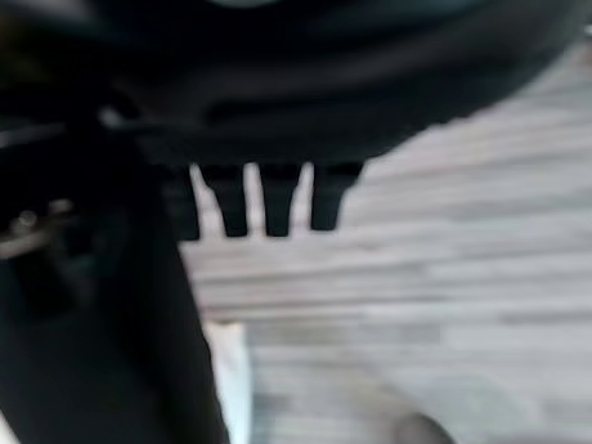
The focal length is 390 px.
- Compute the depth of the spot at (359,97) in camera coordinates. Tell me briefly.
- Looks like 6.3 centimetres.
- Identify whichever of the spot at (435,94) and the spot at (231,319) lies farther from the camera. Answer in a sentence.
- The spot at (231,319) sits farther back.
- How far is the spot at (134,417) from me, looking through this camera? Tell me briefly.
- 8.2 centimetres or so.
- Depth reading at the spot at (528,63)? Tell me briefly.
- About 6.4 centimetres from the camera.
- What distance is there between the spot at (99,357) and the spot at (528,63)? Tell me briefly.
- About 9.0 centimetres.
